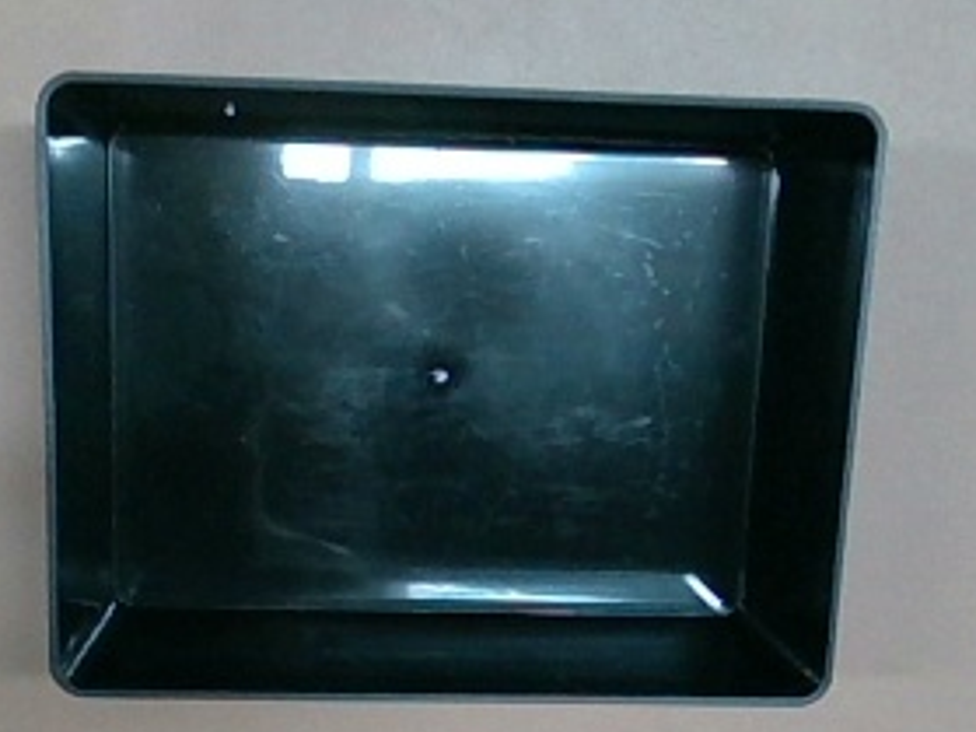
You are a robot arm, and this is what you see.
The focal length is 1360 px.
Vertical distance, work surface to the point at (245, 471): 0.0 inches.
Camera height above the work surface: 24.7 inches.
